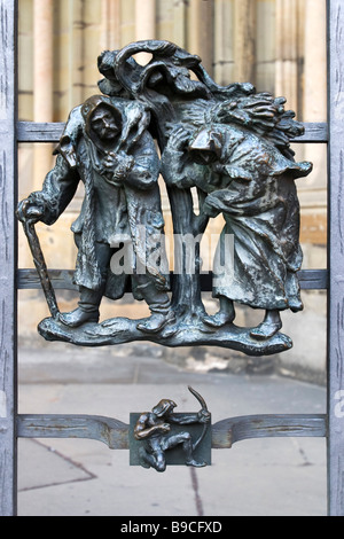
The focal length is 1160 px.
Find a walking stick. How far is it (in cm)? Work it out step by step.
Location: (40, 266)
Edges: (26, 218), (56, 317)
Apparent size = √((56 - 26)² + (317 - 218)²) = 103 px
Physical size ≈ 13.4 cm
Depth = focal length · physical size / apparent size = 1160 · 13.4 / 103 = 150.9 cm
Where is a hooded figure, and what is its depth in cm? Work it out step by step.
Location: (111, 208)
Edges: (95, 95), (141, 329)
Apparent size = √((141 - 95)² + (329 - 95)²) = 238 px
Physical size ≈ 30.8 cm
Depth = focal length · physical size / apparent size = 1160 · 30.8 / 238 = 150.1 cm
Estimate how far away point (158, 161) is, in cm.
151.5
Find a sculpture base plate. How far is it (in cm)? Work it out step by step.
Location: (164, 336)
Edges: (38, 329), (290, 343)
Apparent size = √((290 - 38)² + (343 - 329)²) = 252 px
Physical size ≈ 33.0 cm
Depth = focal length · physical size / apparent size = 1160 · 33.0 / 252 = 151.9 cm
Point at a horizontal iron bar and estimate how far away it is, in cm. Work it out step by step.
Location: (205, 279)
Edges: (17, 279), (327, 279)
Apparent size = 327 - 17 = 310 px
Physical size ≈ 41.6 cm
Depth = focal length · physical size / apparent size = 1160 · 41.6 / 310 = 155.7 cm
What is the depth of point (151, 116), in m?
1.536
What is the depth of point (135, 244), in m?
1.484
